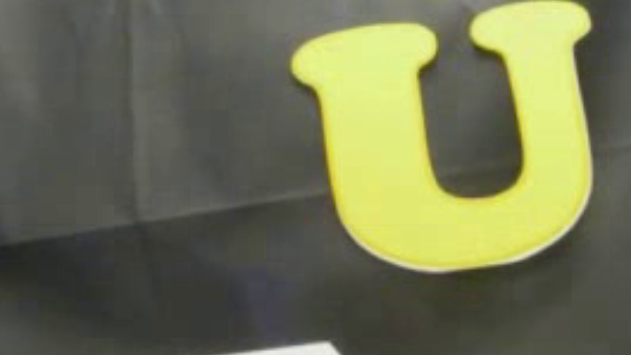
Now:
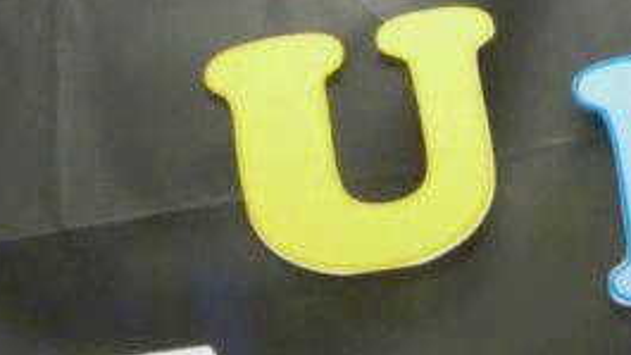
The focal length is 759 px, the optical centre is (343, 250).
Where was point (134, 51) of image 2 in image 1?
[212, 38]
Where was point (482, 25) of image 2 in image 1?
[578, 19]
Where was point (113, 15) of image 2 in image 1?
[189, 2]
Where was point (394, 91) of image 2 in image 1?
[489, 84]
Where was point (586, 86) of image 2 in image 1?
out of view
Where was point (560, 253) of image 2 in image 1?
out of view
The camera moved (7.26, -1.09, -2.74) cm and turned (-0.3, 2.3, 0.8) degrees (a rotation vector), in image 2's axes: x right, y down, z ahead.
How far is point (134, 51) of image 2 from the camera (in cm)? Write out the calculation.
Match in image 1: (212, 38)
Lens distortion: too large to triangulate
Depth by eye ~ 97.3 cm
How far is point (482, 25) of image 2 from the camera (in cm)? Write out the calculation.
Match in image 1: (578, 19)
Lens distortion: too large to triangulate
Depth by eye ~ 87.5 cm
